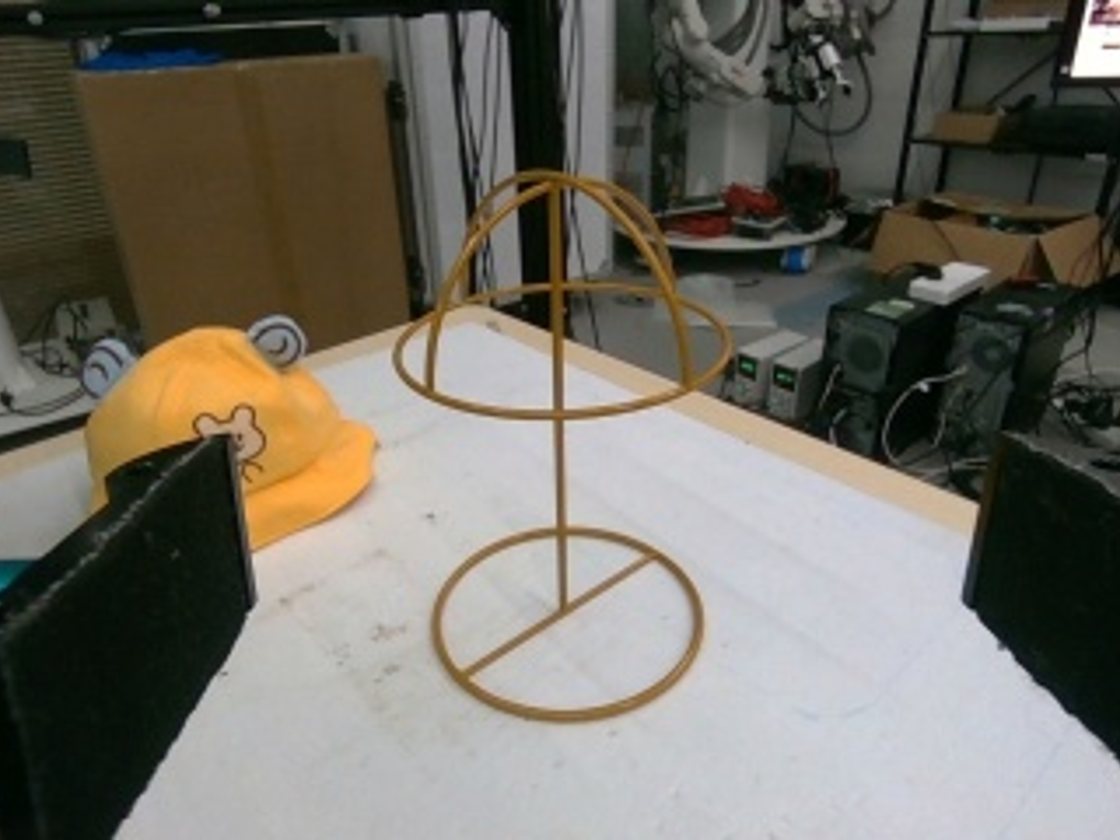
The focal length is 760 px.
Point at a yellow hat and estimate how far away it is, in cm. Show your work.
Location: (201, 390)
Edge pixels: (85, 439), (372, 439)
Apparent span = 372 - 85 = 287 px
Actual span ≈ 19.6 cm
Distance = focal length × actual span / apparent span = 760 × 19.6 / 287 = 51.9 cm
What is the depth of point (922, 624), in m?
0.43
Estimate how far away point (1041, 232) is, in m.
2.33
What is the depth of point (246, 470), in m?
0.52
